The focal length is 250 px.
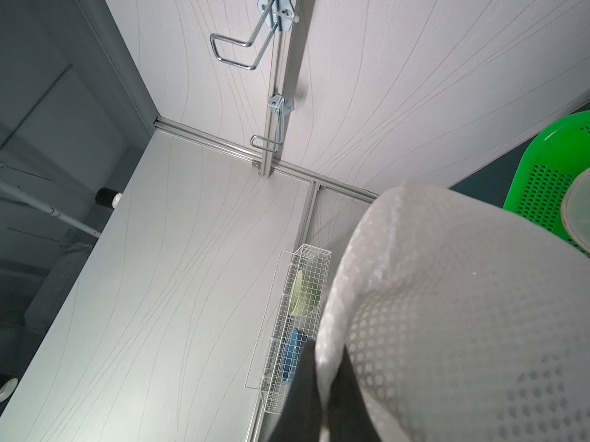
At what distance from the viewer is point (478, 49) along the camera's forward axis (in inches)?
15.71

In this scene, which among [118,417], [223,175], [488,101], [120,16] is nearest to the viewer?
[488,101]

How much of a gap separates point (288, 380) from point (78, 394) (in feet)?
1.59

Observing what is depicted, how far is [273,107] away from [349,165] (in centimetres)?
32.1

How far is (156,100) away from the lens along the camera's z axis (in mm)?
745

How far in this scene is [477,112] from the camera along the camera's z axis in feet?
1.62

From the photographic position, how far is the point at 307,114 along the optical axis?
64.5 centimetres

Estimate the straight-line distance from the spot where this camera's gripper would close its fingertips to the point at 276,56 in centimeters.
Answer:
51.1

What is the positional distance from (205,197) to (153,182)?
152mm

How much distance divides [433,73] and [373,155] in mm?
269

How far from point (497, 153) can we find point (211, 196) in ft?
2.63

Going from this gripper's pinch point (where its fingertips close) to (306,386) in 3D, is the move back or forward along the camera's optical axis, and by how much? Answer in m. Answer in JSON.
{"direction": "back", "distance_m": 0.023}

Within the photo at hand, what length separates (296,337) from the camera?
2.209ft

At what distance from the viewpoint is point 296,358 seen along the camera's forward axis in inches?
25.85

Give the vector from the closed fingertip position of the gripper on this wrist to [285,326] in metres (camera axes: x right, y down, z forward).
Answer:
(-0.030, 0.229, 0.617)

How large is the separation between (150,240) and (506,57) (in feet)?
2.99

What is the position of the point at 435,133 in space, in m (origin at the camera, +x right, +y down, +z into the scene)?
(0.345, -0.200, 0.571)

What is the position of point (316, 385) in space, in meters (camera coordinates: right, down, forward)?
(0.007, 0.047, 0.077)

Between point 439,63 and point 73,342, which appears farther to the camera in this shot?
point 73,342

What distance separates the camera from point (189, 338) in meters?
0.70

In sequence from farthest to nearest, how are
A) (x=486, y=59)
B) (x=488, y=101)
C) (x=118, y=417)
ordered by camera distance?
1. (x=118, y=417)
2. (x=488, y=101)
3. (x=486, y=59)

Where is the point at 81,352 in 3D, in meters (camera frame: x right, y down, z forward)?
(-0.504, 0.294, 0.661)

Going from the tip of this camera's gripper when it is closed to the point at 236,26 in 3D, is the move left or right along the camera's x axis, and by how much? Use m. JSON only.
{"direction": "left", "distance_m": 0.119}

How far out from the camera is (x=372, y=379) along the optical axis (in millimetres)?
100

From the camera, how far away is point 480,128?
52.2cm

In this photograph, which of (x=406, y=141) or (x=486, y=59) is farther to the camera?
(x=406, y=141)

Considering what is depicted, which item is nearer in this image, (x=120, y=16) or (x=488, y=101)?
(x=488, y=101)
